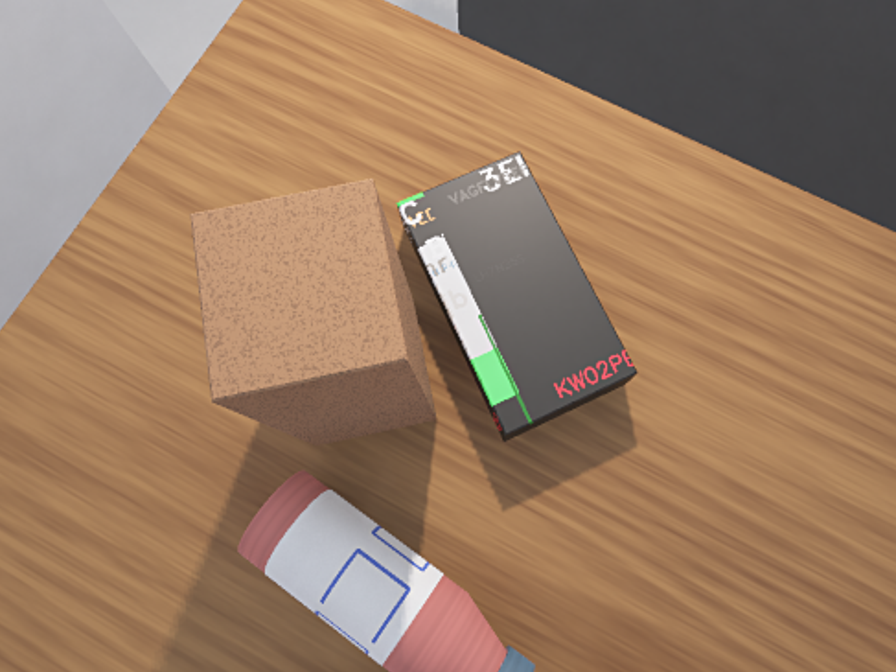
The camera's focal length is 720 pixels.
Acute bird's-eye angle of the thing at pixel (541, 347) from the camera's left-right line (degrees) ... 66 deg
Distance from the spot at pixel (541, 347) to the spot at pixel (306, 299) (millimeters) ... 138 mm
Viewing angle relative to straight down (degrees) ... 14 deg
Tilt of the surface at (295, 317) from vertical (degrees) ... 90 deg
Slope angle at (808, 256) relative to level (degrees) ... 0 deg
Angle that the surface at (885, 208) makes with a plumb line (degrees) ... 0 deg
